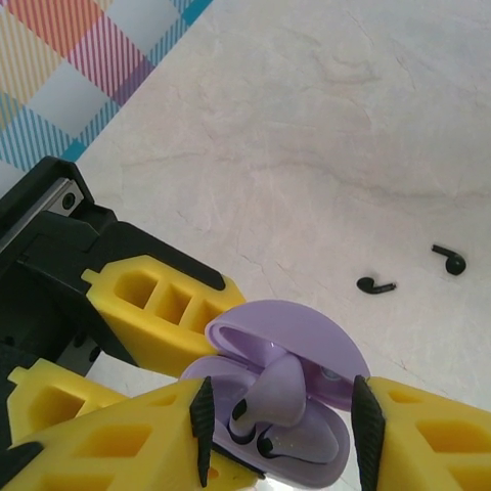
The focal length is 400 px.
<question>How much length does the lilac earbud @ 274,399 have? Answer in a sentence.</question>
<answer>The length of the lilac earbud @ 274,399 is about 24mm.</answer>
<question>Estimate depth: the black earbud @ 456,265. Answer in a sentence.</question>
<answer>In this image, the depth of the black earbud @ 456,265 is roughly 323mm.</answer>
<question>How wide is the lilac earbud @ 274,399, so I know how far to open the claw? Answer in a sentence.</question>
<answer>The lilac earbud @ 274,399 is approximately 14mm in width.</answer>
<question>Could you work out the distance between the lilac earbud @ 274,399 and the black earbud @ 456,265? Answer in a sentence.</question>
<answer>The segment joining the lilac earbud @ 274,399 and the black earbud @ 456,265 has a length of 271mm.</answer>
